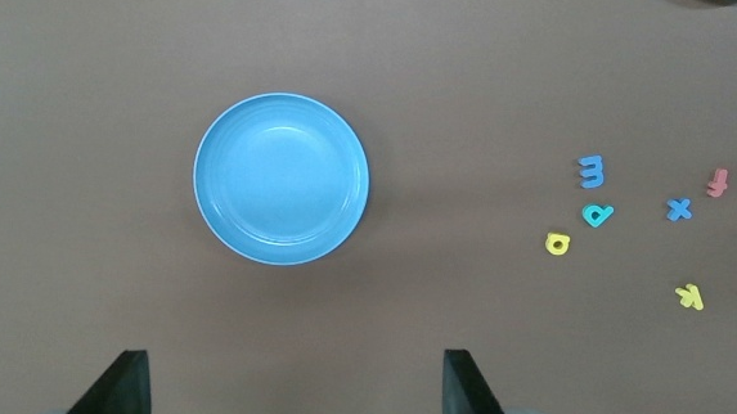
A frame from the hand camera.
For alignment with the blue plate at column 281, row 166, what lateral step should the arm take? left 4.6 cm
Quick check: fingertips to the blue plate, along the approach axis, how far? 41.7 cm
